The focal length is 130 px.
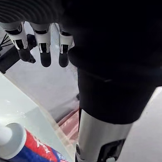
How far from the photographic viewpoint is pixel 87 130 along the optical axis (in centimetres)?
7.4

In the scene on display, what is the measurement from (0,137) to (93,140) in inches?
3.39

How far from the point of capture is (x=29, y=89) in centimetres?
57.9

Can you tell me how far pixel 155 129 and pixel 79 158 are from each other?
141.8cm

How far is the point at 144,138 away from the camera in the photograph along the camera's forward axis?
1280 mm

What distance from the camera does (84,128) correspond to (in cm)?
7.5

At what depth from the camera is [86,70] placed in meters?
0.057

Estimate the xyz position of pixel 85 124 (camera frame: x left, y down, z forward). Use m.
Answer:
(-0.002, 0.026, 0.074)

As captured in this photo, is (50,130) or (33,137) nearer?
(33,137)

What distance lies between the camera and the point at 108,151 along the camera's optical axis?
0.269 ft

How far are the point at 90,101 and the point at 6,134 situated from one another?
9.4cm

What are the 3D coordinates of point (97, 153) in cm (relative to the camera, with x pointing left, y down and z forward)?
(-1.0, 4.7, 8.3)

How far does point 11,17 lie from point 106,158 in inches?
4.47

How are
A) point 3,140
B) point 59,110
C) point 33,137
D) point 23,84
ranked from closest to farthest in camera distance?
1. point 3,140
2. point 33,137
3. point 23,84
4. point 59,110

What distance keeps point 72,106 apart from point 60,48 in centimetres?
71.4

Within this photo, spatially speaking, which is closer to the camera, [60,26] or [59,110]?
[60,26]

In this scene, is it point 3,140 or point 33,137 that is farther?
point 33,137

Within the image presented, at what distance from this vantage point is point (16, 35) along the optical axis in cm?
12.0

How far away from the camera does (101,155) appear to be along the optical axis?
0.085 m

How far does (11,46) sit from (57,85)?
1.078ft

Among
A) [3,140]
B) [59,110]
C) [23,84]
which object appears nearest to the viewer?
[3,140]

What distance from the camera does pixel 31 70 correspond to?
549 mm

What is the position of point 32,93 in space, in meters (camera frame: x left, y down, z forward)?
(0.239, 0.064, 0.599)
